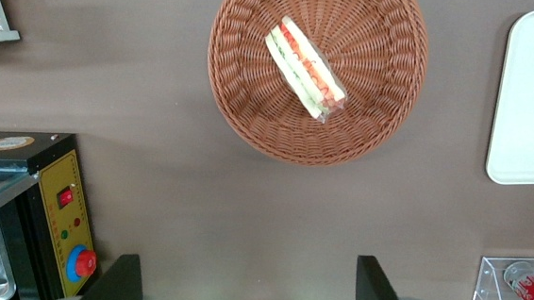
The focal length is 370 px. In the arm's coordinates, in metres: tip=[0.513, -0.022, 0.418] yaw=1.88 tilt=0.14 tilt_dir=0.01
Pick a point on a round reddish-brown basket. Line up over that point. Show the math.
Round reddish-brown basket: at (248, 100)
Where the gripper would land: (280, 98)
Gap right in the picture ≈ -0.048 m
Gap up in the picture ≈ -0.003 m
Picture right, in the arm's axes = (cos(yaw), sin(yaw)) = (cos(1.88), sin(1.88)) = (-0.304, 0.953)
Picture up, in the arm's axes = (-sin(yaw), cos(yaw)) = (-0.953, -0.304)
Move = gap right × picture right + gap up × picture up = -0.048 × (-0.304, 0.953) + (-0.003) × (-0.953, -0.304) = (0.017, -0.045) m
Goal = tip + move = (0.513, -0.022) + (0.017, -0.045) = (0.530, -0.067) m
Distance to move = √(0.017² + (-0.045)²) = 0.048 m
Lined up before moving (within 0.02 m)? 0.048 ≥ 0.02, so no
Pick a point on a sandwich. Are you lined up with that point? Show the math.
Sandwich: at (304, 71)
Where the gripper would land: (280, 98)
Gap right in the picture ≈ 0.033 m
Gap up in the picture ≈ 0.049 m
Picture right, in the arm's axes = (cos(yaw), sin(yaw)) = (cos(1.88), sin(1.88)) = (-0.304, 0.953)
Picture up, in the arm's axes = (-sin(yaw), cos(yaw)) = (-0.953, -0.304)
Move = gap right × picture right + gap up × picture up = 0.033 × (-0.304, 0.953) + 0.049 × (-0.953, -0.304) = (-0.057, 0.017) m
Goal = tip + move = (0.513, -0.022) + (-0.057, 0.017) = (0.456, -0.005) m
Distance to move = √((-0.057)² + 0.017²) = 0.059 m
Lined up (within 0.02 m)? 0.059 ≥ 0.02, so no
